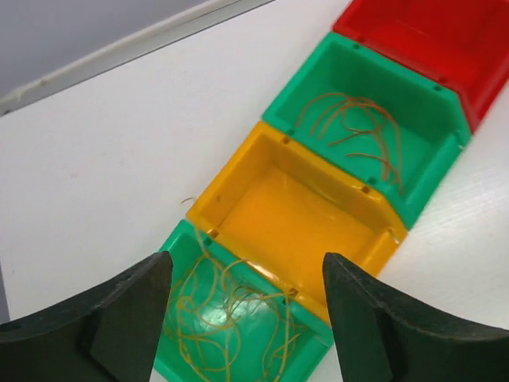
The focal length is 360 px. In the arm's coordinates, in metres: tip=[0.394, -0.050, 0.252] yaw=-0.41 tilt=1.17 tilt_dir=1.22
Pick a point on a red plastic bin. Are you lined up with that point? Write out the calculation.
Red plastic bin: pixel (466, 42)
Spot straight below the gripper: (280, 289)
Error right in the image: about 0.214 m
Error up in the image: about 0.274 m
Image right, in the arm's axes = (cos(yaw), sin(yaw)) = (cos(-0.41), sin(-0.41)) = (0.917, -0.399)
Image up, in the arm's axes = (-sin(yaw), cos(yaw)) = (0.399, 0.917)
Move = error right * image right + error up * image up = 0.214 * (0.917, -0.399) + 0.274 * (0.399, 0.917) = (0.306, 0.166) m
New position = tip + move = (0.394, -0.050) + (0.306, 0.166) = (0.700, 0.116) m
Length of the move = sqrt(0.306^2 + 0.166^2) = 0.348 m
Lined up (within 0.02 m)? 0.348 >= 0.02, so no
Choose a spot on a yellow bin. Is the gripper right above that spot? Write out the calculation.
Yellow bin: pixel (278, 205)
Spot straight below the gripper: (280, 289)
Error right in the image: about -0.006 m
Error up in the image: about 0.099 m
Image right, in the arm's axes = (cos(yaw), sin(yaw)) = (cos(-0.41), sin(-0.41)) = (0.917, -0.399)
Image up, in the arm's axes = (-sin(yaw), cos(yaw)) = (0.399, 0.917)
Move = error right * image right + error up * image up = -0.006 * (0.917, -0.399) + 0.099 * (0.399, 0.917) = (0.034, 0.093) m
New position = tip + move = (0.394, -0.050) + (0.034, 0.093) = (0.428, 0.043) m
Length of the move = sqrt(0.034^2 + 0.093^2) = 0.099 m
Lined up (within 0.02 m)? 0.099 >= 0.02, so no
